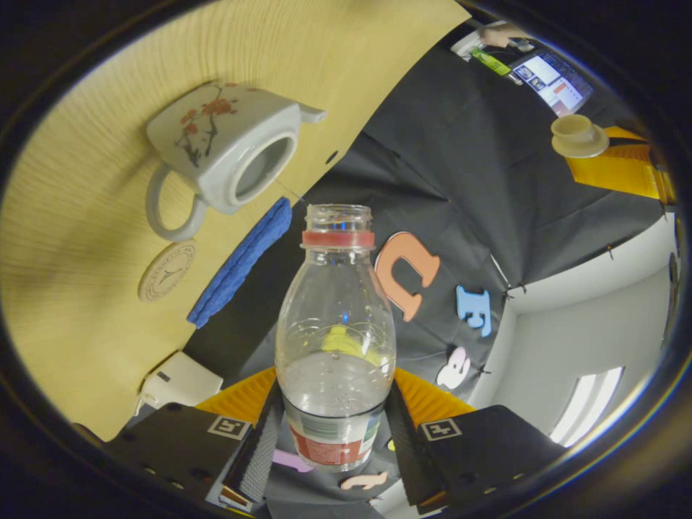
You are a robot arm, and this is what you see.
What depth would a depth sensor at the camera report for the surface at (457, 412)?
72 mm
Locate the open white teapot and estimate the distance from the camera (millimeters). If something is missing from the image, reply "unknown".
(213, 144), 70 mm
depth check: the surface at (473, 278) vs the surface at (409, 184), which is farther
the surface at (473, 278)
